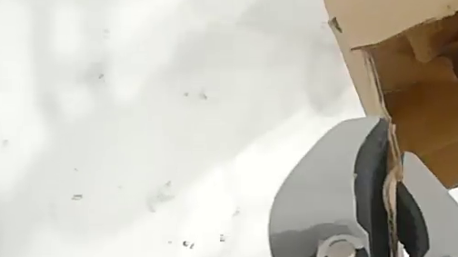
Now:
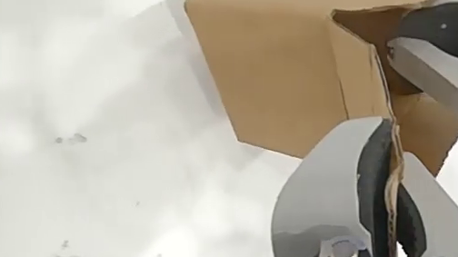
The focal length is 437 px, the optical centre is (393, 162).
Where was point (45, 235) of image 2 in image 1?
[153, 168]
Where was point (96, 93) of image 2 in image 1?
[222, 57]
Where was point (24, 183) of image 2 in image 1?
[148, 119]
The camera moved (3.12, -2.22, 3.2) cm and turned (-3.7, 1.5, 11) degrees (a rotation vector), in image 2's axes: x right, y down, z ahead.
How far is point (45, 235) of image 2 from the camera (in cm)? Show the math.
Same point in image 1: (153, 168)
Lens distortion: too large to triangulate
Depth by eye ≈ 20.8 cm
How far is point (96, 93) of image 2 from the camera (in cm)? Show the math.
Same point in image 1: (222, 57)
Lens distortion: too large to triangulate
Depth by eye ≈ 21.4 cm
